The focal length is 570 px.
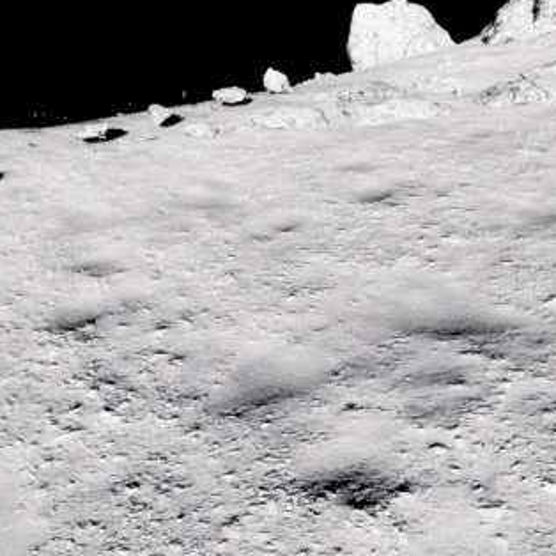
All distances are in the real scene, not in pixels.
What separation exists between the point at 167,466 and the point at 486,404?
2171mm

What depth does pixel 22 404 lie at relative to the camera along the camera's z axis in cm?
455

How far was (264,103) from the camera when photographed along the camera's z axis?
42.1 feet

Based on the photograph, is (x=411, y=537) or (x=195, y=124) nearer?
(x=411, y=537)

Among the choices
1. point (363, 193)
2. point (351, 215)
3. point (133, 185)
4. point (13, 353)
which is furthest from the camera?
point (133, 185)

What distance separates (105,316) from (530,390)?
12.7ft

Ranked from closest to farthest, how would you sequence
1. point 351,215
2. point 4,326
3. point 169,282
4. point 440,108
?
1. point 4,326
2. point 169,282
3. point 351,215
4. point 440,108

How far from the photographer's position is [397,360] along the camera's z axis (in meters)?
4.47

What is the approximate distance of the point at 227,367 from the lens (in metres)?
4.79

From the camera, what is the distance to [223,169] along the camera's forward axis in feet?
29.8

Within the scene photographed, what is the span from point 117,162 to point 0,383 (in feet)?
18.8

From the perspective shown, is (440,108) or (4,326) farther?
(440,108)

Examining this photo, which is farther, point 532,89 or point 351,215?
point 532,89

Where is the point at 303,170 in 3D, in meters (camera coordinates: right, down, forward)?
(0.40, -1.65, 8.64)

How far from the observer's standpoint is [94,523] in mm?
3427

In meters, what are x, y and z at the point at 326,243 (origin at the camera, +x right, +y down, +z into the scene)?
(0.58, -0.41, 6.64)

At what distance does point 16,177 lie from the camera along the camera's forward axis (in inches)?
368

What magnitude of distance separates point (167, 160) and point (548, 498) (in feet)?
26.5

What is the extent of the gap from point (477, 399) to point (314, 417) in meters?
1.13

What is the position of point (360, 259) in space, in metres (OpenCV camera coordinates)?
(0.92, -0.21, 6.26)

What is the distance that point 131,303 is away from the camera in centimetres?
576

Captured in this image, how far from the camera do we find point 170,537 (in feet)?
10.6

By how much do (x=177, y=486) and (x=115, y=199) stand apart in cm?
555
